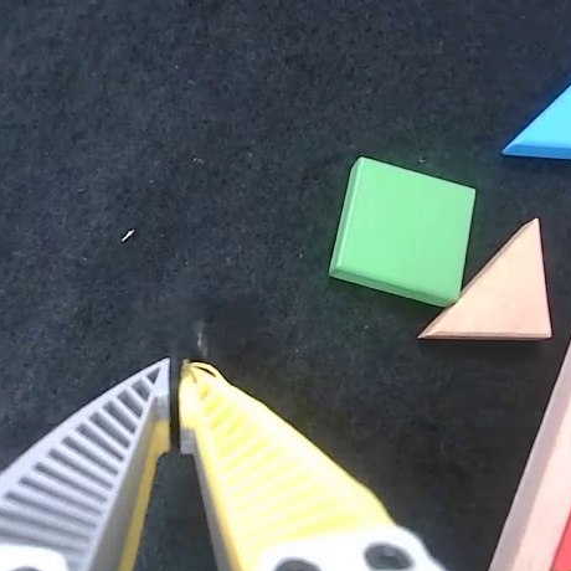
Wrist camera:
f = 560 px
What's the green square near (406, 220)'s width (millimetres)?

35 millimetres

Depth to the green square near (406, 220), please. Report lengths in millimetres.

Maybe 156 millimetres.

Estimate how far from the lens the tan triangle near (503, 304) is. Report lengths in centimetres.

Depth: 15.4 centimetres.

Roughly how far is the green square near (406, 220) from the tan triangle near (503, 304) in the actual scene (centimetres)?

I'd say 3.4 centimetres.

